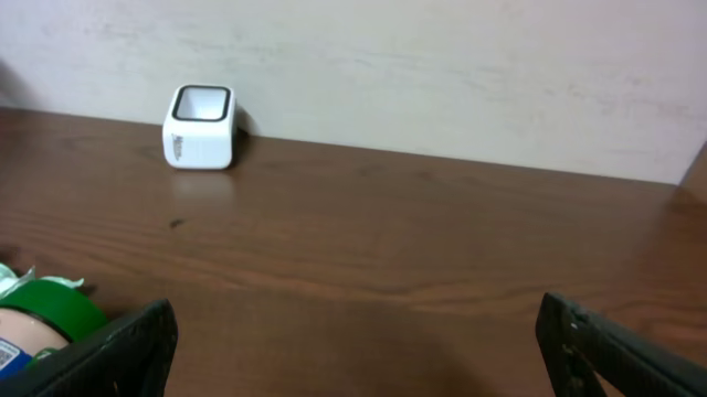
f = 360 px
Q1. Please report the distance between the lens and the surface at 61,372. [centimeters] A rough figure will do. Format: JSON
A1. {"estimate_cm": 6}

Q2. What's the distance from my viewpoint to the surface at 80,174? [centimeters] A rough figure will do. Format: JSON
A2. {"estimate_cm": 45}

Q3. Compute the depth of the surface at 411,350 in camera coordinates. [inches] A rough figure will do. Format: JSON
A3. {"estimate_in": 11}

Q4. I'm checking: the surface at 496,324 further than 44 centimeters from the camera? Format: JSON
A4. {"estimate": false}

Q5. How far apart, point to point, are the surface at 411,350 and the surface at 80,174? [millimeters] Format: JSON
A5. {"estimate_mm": 452}

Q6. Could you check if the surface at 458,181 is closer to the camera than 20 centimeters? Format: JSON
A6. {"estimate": false}

